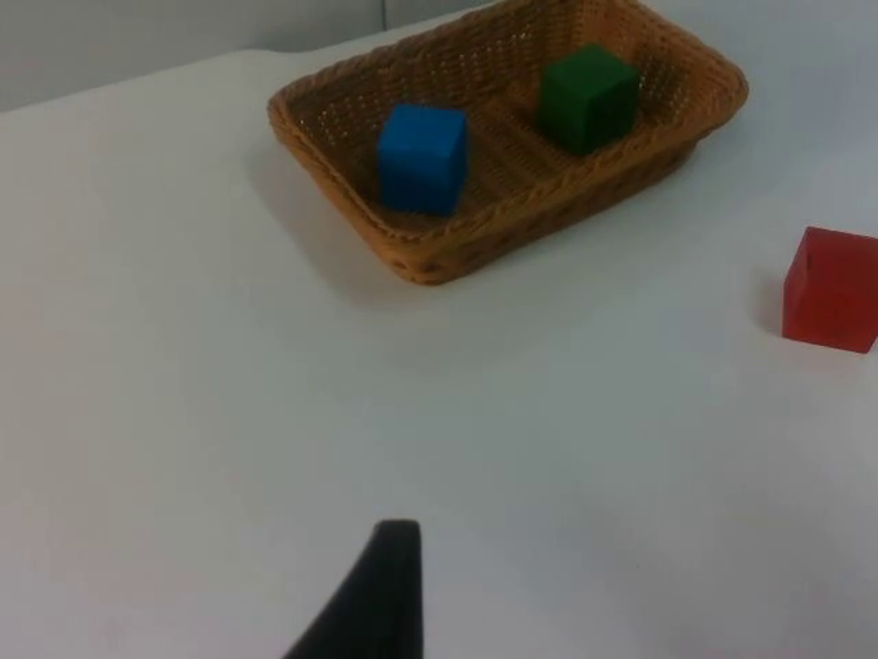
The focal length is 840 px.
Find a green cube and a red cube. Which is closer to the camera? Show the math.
Green cube: pixel (590, 89), depth ≈ 57.7 cm
Red cube: pixel (830, 287), depth ≈ 47.7 cm
Comparison: 47.7 < 57.7
Answer: red cube
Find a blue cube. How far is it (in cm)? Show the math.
Location: (421, 144)
Endpoints: (417, 211), (427, 106)
Span in the image = sqrt((427 - 417)^2 + (211 - 106)^2) = 105 px
True span ≈ 7.0 cm
Distance = focal length * true span / span in the image = 840 * 7.0 / 105 = 56.0 cm
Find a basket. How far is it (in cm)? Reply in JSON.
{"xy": [480, 62], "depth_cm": 64.5}
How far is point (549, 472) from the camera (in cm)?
45.6
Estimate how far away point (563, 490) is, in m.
0.449
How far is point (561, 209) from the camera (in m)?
0.553
